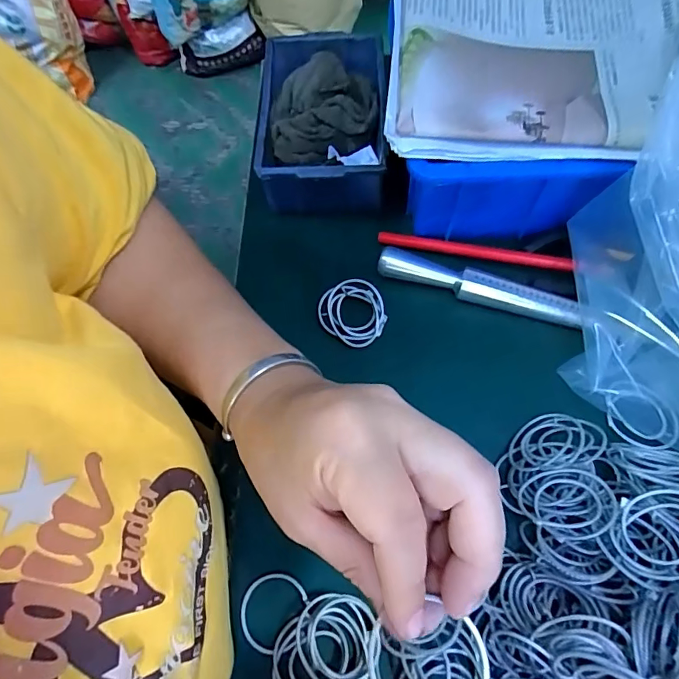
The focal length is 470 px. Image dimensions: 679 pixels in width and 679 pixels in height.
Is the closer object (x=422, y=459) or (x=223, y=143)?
(x=422, y=459)

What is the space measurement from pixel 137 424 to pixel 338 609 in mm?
167

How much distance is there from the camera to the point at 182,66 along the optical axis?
4.867ft

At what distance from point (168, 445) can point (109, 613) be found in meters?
0.06

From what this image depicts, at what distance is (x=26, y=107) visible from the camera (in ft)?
0.60

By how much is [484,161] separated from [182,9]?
137.9 cm

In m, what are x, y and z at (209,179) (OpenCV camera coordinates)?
(-0.370, -0.454, 1.320)

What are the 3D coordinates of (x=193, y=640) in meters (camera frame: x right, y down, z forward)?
(-0.061, 0.125, 0.193)

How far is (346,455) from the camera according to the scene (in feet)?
0.50

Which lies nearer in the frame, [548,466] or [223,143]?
[548,466]

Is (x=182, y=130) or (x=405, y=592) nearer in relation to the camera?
(x=405, y=592)

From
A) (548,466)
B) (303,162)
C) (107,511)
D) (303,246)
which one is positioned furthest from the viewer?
(303,246)

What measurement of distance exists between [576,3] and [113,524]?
1.346ft

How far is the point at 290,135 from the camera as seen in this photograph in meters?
0.33

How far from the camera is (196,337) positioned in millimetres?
229

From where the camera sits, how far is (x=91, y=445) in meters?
0.15

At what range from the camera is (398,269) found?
33.6 cm

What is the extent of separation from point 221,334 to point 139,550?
0.10 m

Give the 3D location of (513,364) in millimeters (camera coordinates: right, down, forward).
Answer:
(130, 19, 346)

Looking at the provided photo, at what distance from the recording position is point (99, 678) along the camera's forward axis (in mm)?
156

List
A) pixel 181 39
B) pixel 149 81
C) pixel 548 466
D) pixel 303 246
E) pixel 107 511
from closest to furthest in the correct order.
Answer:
pixel 107 511 < pixel 548 466 < pixel 303 246 < pixel 181 39 < pixel 149 81

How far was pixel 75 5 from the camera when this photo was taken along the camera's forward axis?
4.870ft

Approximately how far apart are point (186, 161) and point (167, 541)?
136.0cm
